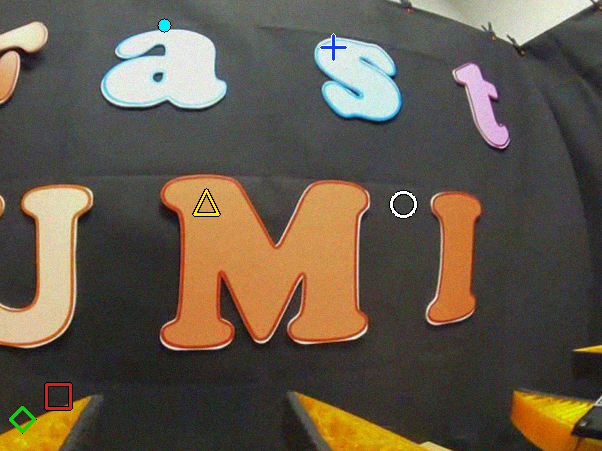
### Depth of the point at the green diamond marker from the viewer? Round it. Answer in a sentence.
Looking through the camera, the point at the green diamond marker is about 42 centimeters away.

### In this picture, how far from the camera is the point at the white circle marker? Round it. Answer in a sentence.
Measured from the camera, the point at the white circle marker is 73 centimeters away.

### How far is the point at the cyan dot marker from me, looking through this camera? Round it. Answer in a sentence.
The depth of the point at the cyan dot marker is 66 centimeters.

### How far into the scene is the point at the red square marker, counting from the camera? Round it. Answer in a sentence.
In camera coordinates, the point at the red square marker has a depth of 46 centimeters.

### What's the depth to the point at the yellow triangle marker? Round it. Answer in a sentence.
The z-distance from the camera to the point at the yellow triangle marker is 60 centimeters.

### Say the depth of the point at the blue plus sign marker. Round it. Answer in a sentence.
The point at the blue plus sign marker lies at roughly 76 centimeters from the camera.

